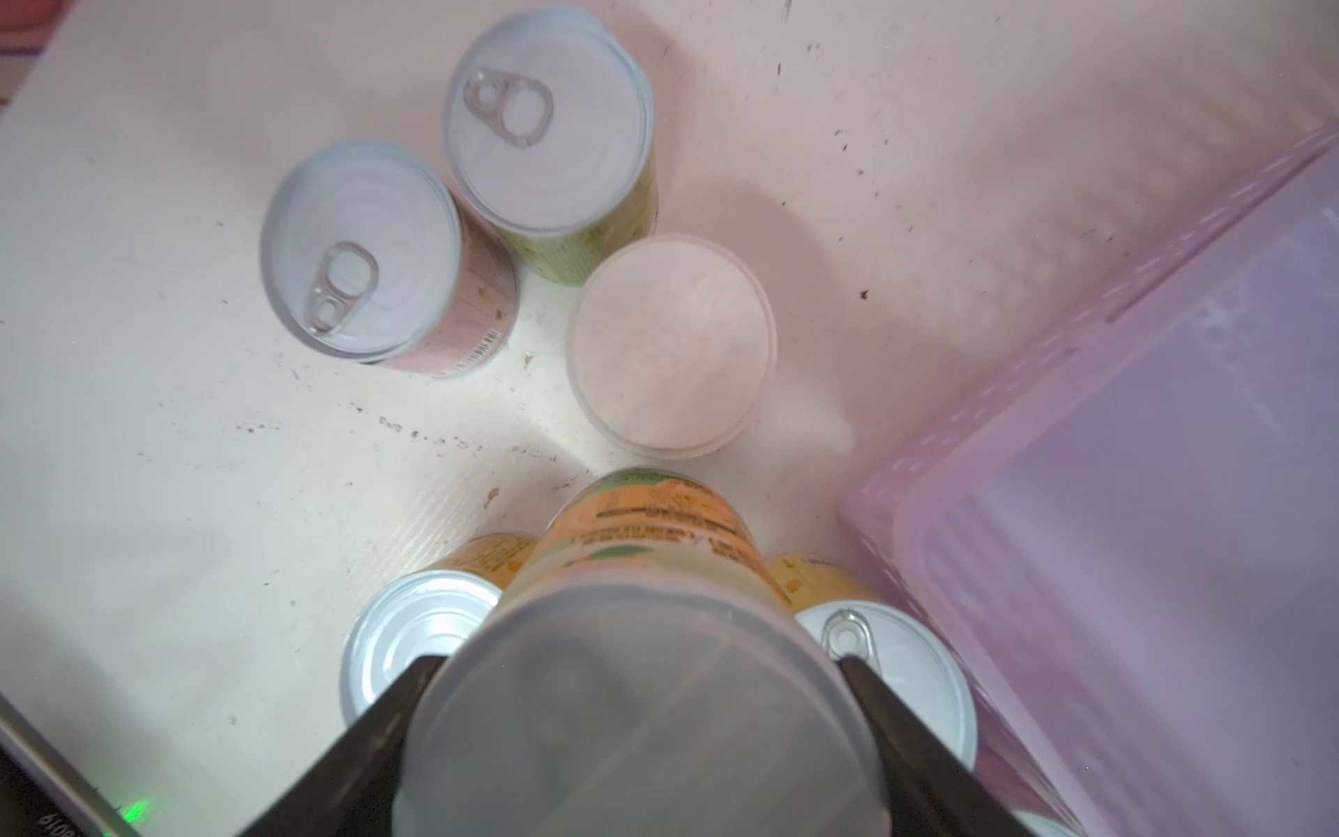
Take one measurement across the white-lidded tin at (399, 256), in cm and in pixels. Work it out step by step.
Actual size ≈ 7.2 cm
Edges: (306, 344), (454, 205)
Apparent size = √((454 − 306)² + (344 − 205)²) = 203 px
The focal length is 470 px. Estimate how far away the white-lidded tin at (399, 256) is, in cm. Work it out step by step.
Distance from the camera = focal length × actual size ÷ apparent size = 470 × 7.2 ÷ 203 = 16.7 cm
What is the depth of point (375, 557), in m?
0.228
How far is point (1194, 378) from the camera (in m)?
0.206
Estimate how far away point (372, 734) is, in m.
0.072
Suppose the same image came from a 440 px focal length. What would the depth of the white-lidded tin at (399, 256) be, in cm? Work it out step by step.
Distance from the camera = focal length × actual size ÷ apparent size = 440 × 7.2 ÷ 203 = 15.6 cm
